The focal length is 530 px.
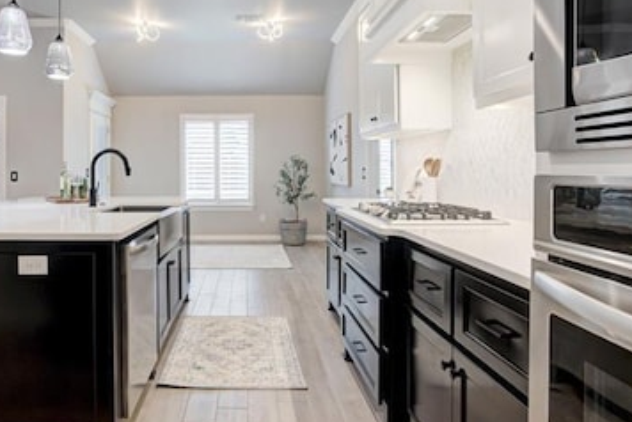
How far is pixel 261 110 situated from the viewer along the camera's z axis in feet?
28.7

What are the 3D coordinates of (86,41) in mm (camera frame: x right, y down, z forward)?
(-3086, -2275, 6548)

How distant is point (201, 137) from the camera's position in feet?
28.3

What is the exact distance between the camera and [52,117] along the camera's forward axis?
5883 mm

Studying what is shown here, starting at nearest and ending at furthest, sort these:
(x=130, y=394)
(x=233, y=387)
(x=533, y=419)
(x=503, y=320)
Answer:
1. (x=533, y=419)
2. (x=503, y=320)
3. (x=130, y=394)
4. (x=233, y=387)

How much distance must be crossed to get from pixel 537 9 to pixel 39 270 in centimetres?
189

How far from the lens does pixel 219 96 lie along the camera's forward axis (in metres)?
8.59

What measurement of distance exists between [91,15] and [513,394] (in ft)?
19.5

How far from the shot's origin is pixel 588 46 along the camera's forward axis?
3.14ft

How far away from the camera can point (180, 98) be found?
8.48 meters

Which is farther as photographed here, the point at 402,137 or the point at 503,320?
the point at 402,137

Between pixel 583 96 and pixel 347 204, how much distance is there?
289 centimetres

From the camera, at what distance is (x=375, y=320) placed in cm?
256

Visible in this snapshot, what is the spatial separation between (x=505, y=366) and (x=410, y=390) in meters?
0.91

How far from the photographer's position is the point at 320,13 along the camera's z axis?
6.10 meters

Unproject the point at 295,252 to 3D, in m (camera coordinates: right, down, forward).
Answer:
(-0.33, 0.58, 7.62)

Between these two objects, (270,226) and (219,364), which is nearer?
(219,364)

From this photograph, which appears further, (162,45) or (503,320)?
(162,45)

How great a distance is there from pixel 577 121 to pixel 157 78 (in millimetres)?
7743

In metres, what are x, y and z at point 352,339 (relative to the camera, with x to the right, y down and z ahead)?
(0.18, 0.73, 3.15)

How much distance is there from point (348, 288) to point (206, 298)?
1981mm

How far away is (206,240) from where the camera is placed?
858cm

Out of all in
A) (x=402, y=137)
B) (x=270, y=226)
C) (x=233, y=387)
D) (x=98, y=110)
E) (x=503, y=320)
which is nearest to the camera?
(x=503, y=320)
